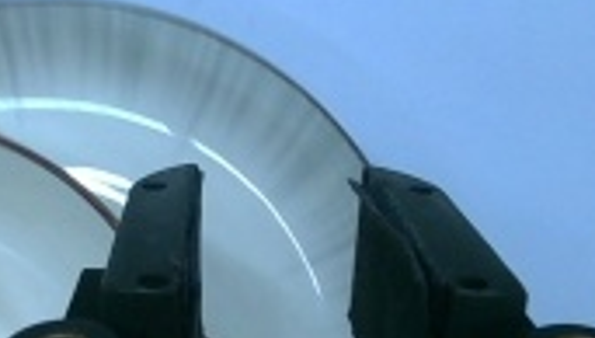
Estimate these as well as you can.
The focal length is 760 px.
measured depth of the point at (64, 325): 71 millimetres
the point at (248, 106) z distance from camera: 201 millimetres
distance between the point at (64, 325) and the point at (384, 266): 40 millimetres
